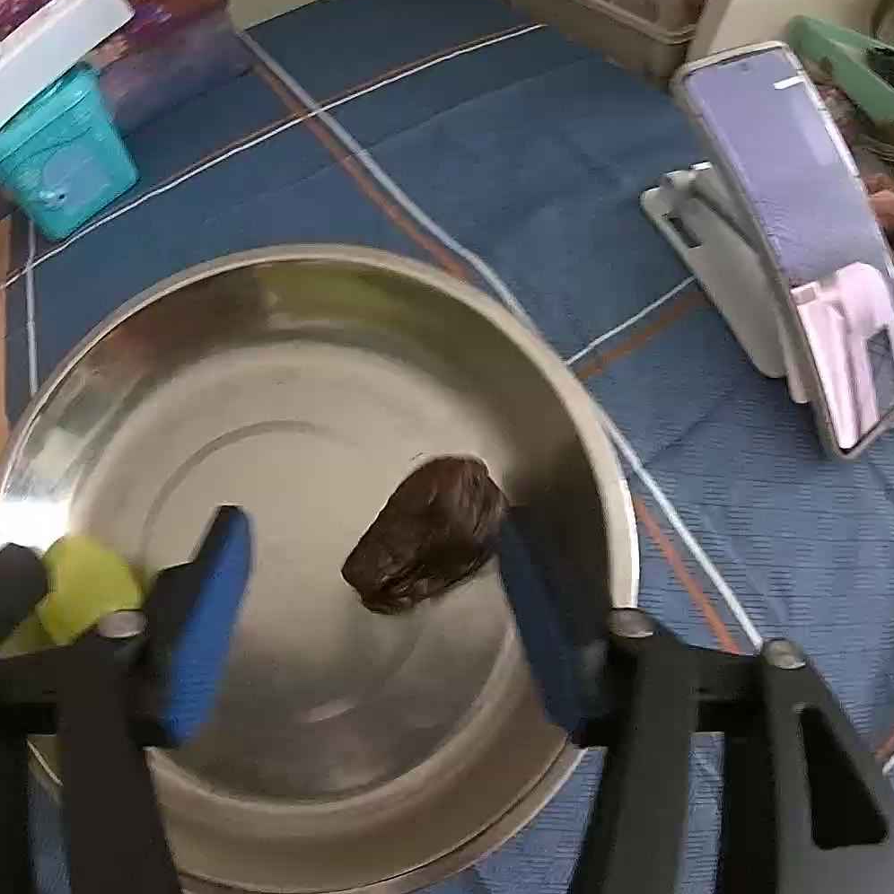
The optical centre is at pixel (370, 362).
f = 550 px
Can you work out the 3D position of the dark wrinkled date relative to the camera? Please use x right, y down, z forward and give the numbers in inches.
=> (0.7, 1.9, 6.2)
